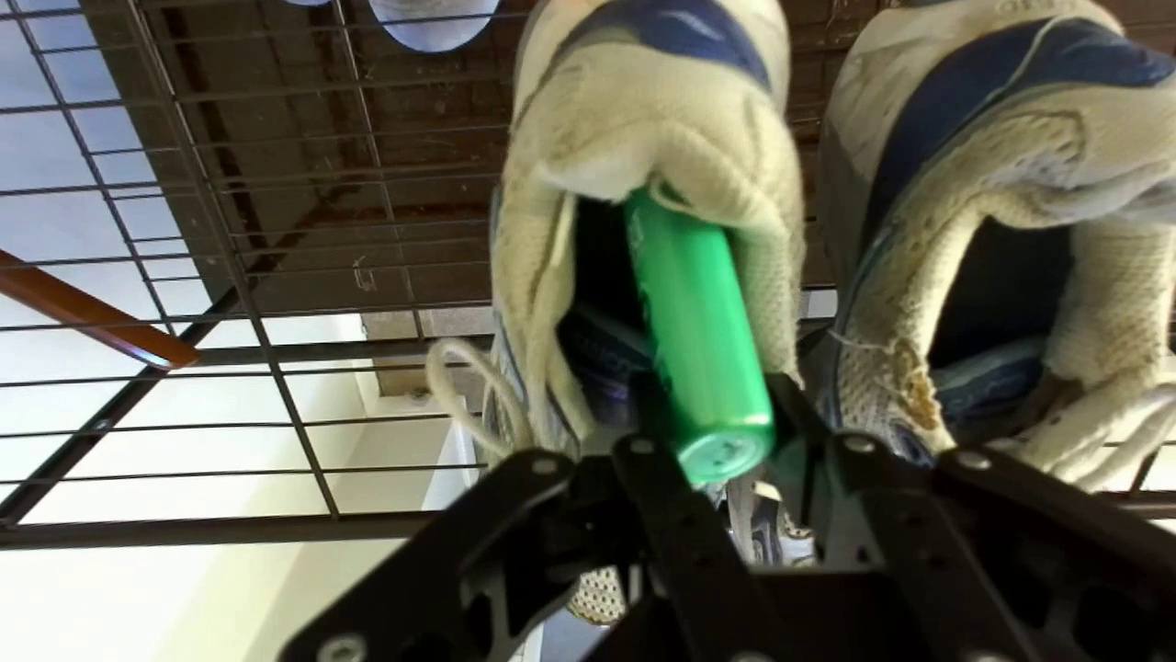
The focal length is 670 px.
Width-wise, the green bottle comes in at 2 cm.
